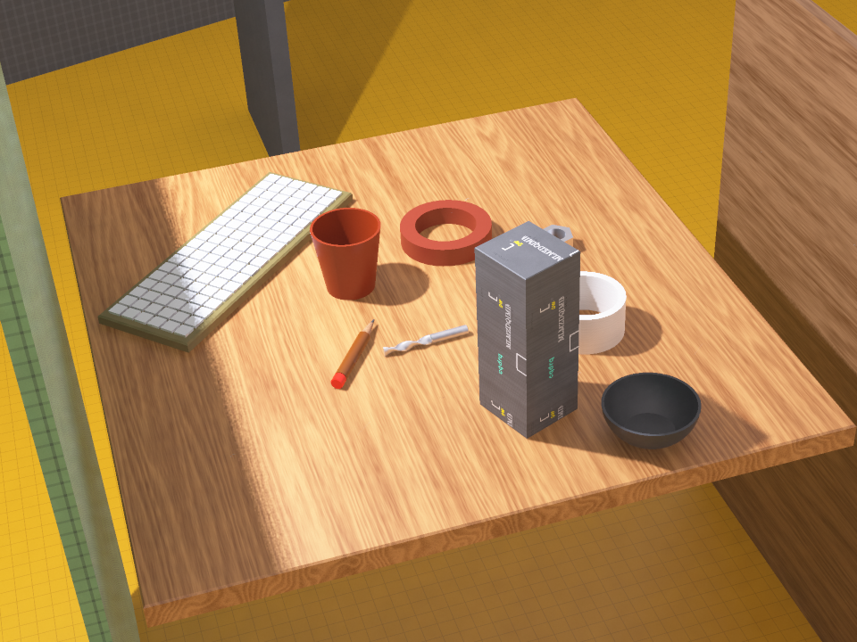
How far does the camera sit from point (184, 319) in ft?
5.494

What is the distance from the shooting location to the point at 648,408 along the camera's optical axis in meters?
1.525

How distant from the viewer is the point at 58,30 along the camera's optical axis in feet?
12.990

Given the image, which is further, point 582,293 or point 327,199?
point 327,199

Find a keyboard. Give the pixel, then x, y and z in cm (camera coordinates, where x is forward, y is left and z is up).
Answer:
(223, 262), at (176.5, 24.8, 7.1)

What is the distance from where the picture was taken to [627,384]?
4.990 feet

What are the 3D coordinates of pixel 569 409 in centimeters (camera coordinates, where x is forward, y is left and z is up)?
(153.1, -14.8, -9.3)

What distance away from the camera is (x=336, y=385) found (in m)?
1.583

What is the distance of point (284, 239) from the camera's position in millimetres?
1800

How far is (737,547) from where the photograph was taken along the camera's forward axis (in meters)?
2.451

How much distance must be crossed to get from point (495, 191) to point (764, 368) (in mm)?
477

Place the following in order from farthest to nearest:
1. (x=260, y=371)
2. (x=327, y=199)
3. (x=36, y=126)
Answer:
(x=36, y=126) > (x=327, y=199) > (x=260, y=371)

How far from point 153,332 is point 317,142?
2.014m

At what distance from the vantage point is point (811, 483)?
86.43 inches

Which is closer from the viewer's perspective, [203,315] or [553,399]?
[553,399]

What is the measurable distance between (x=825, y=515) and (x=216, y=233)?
1.010m

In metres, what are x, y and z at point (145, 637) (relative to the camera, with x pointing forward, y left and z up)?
(2.352, 0.456, -0.512)

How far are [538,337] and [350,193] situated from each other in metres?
0.526

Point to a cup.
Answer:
[349,261]
